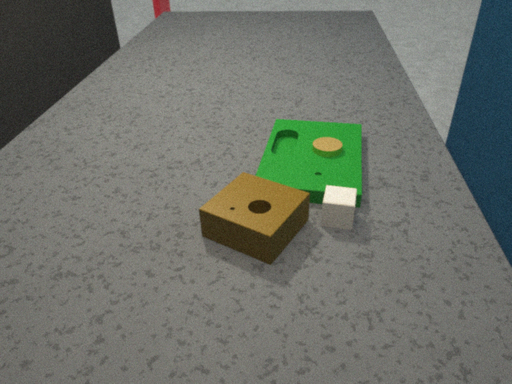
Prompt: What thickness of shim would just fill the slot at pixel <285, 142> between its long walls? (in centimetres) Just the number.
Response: 3

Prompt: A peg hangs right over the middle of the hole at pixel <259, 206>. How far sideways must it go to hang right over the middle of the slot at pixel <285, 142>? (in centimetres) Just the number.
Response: 16

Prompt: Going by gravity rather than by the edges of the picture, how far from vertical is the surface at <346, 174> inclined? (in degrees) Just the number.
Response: 90

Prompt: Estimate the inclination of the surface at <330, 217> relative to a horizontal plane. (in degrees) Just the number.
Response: 90

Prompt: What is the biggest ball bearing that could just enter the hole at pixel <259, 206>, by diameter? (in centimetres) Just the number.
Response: 2

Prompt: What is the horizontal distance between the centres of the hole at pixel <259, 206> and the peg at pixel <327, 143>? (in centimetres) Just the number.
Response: 16

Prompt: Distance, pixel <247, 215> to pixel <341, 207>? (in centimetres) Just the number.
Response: 9

